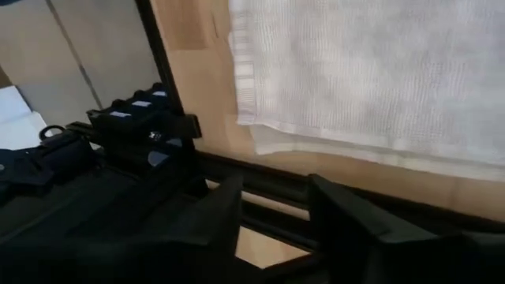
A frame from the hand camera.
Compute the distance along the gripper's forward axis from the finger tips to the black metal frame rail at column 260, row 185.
0.112 m from the fingertips.
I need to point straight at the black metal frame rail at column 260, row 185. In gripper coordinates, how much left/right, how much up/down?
You'd move 0.003 m left and 0.065 m down.
